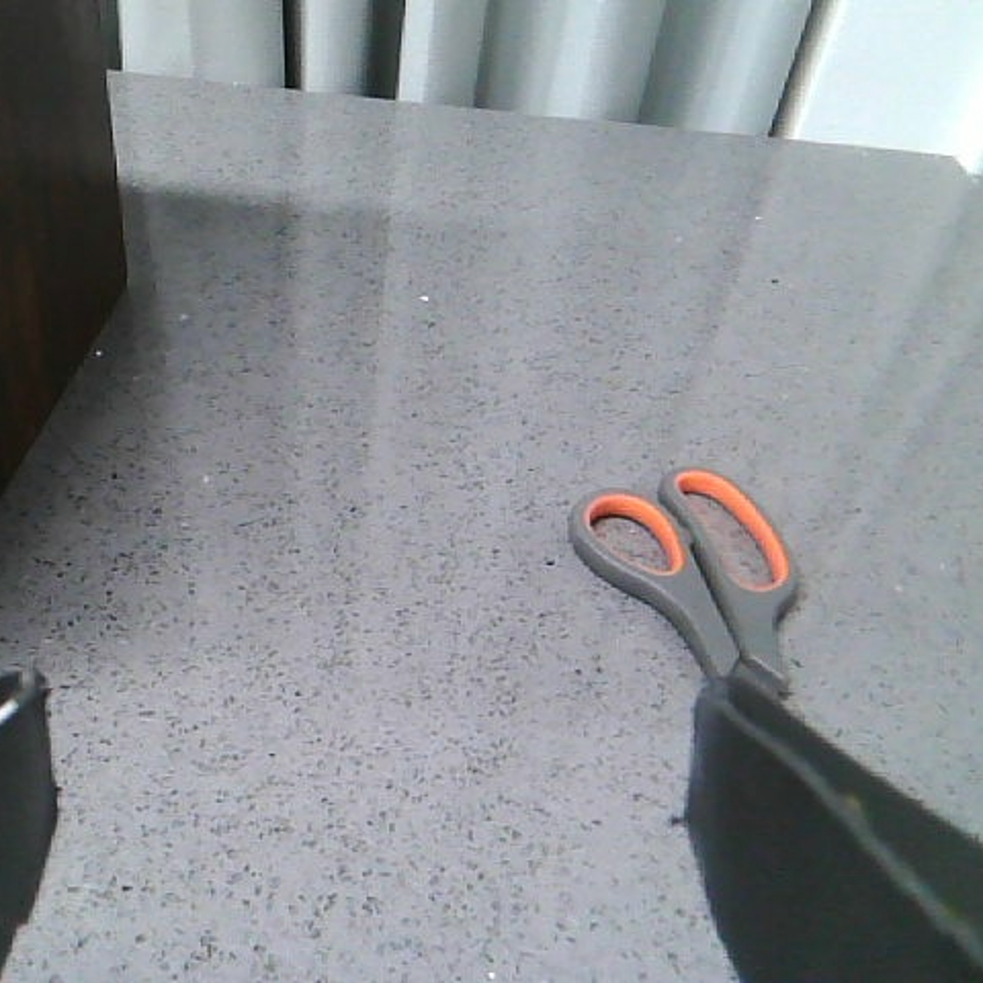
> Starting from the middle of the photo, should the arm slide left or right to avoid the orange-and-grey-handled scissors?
Left
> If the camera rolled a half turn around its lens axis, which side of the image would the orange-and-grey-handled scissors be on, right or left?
Left
